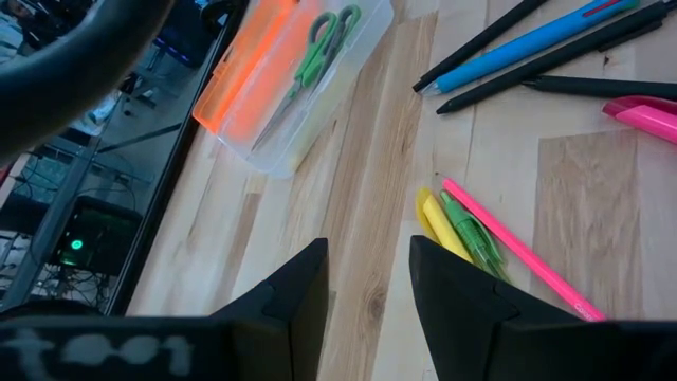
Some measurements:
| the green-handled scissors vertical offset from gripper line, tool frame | 101 millimeters up |
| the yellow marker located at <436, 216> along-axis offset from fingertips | 111 millimeters |
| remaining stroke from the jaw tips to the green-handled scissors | 326 millimeters |
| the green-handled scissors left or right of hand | left |
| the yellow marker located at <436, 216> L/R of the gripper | right |
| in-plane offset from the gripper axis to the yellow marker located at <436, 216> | 52 millimeters right / 35 millimeters down |
